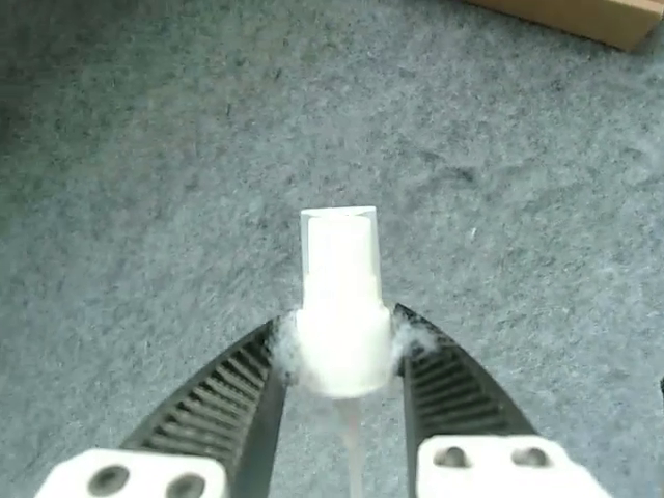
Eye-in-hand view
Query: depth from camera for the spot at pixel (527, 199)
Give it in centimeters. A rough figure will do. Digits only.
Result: 29
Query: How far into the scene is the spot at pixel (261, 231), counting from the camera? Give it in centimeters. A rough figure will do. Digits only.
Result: 31
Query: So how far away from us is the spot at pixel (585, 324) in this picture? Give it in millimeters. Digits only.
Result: 280
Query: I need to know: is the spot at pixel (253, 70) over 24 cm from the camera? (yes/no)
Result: yes
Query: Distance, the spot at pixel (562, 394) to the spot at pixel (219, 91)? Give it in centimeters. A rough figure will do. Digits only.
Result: 29
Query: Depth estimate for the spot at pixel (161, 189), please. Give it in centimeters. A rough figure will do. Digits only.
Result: 32
